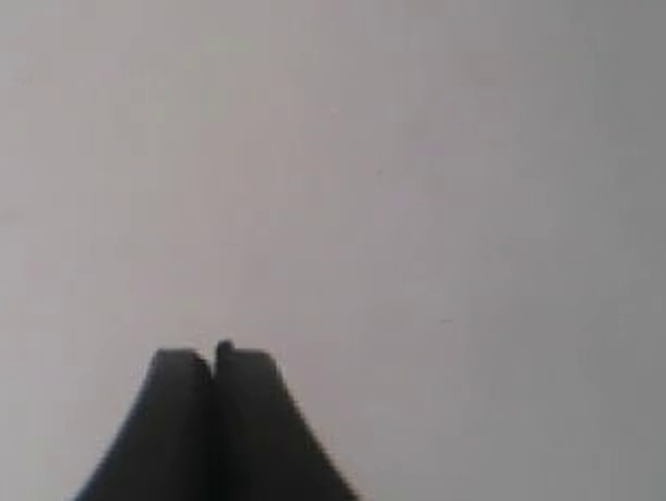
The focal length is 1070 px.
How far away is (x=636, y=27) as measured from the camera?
0.881ft

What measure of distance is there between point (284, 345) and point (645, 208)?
0.093m

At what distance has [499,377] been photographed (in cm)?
27.2

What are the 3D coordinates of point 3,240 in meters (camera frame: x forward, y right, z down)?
(0.260, -0.082, -0.002)

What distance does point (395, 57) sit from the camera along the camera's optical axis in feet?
0.867

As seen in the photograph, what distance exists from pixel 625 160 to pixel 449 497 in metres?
0.092

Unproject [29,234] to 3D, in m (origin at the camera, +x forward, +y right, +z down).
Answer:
(0.260, -0.075, -0.004)

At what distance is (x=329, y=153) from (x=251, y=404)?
16.7 centimetres

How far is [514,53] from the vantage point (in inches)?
10.50

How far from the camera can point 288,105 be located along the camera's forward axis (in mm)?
263

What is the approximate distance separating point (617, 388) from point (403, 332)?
2.05 inches

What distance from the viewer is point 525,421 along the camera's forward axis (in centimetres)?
27.3

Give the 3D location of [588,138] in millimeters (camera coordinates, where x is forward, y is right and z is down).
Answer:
(270, 61, -28)

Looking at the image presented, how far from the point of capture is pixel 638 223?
0.893 feet

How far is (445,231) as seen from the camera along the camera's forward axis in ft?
0.881

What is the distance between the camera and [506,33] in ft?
0.873

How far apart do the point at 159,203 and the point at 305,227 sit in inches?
1.44

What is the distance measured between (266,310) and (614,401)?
0.282 feet
